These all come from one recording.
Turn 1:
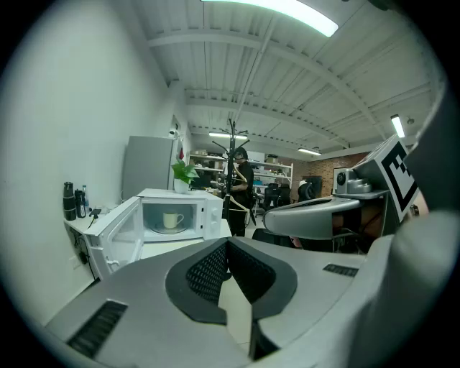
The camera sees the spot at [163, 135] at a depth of 1418 millimetres.
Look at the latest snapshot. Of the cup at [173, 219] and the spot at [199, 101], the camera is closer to the cup at [173, 219].
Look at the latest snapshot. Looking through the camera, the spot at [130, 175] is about 858 millimetres away.
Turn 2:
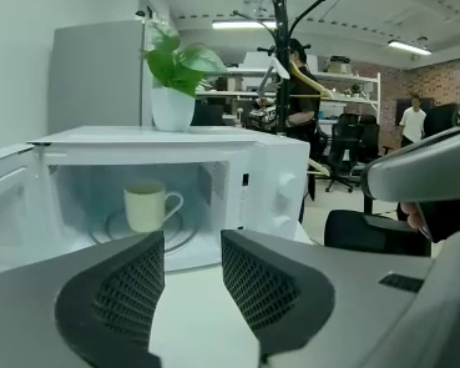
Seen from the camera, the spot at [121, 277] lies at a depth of 76 millimetres.
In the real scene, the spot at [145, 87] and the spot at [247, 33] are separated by 3316 millimetres, point to point.
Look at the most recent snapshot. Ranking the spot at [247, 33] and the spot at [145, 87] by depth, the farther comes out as the spot at [247, 33].
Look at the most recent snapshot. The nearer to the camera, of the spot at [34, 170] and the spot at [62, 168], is the spot at [34, 170].
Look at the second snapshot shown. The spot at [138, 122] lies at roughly 711 millimetres from the camera.
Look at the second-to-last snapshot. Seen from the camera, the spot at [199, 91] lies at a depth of 1811 millimetres.
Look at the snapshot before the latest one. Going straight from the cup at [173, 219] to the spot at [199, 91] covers 2471 millimetres.
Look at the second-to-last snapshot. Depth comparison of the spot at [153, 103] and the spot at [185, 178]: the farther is the spot at [153, 103].
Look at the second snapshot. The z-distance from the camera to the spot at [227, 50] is 2974 millimetres.
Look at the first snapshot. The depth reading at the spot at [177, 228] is 583 millimetres.
